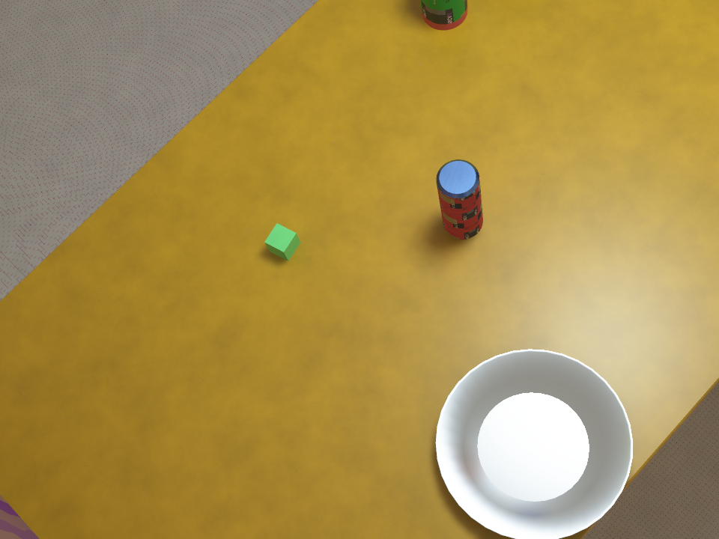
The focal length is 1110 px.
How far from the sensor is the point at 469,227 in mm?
1433

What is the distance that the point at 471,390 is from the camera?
1.372 m

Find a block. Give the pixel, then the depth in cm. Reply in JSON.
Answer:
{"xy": [282, 242], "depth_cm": 146.8}

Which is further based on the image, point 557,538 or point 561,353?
point 561,353

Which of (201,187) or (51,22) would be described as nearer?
(201,187)

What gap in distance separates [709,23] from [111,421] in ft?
3.206

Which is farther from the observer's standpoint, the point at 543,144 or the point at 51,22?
the point at 51,22

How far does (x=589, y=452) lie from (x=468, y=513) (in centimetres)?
16.5

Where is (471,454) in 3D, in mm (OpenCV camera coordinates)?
(137, 225, 1353)

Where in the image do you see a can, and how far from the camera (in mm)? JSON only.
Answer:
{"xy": [460, 198], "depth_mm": 1349}

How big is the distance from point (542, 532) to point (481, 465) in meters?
0.110

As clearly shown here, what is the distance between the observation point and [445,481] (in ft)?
4.352

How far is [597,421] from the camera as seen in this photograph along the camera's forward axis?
1.344m

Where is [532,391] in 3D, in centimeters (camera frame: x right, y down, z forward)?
(21.4, 15.2, 137.4)

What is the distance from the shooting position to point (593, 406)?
1.349 m

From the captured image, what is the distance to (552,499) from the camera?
52.03 inches

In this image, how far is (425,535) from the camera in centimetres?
133.0

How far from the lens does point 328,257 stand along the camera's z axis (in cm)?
148.5

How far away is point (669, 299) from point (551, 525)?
0.326 meters
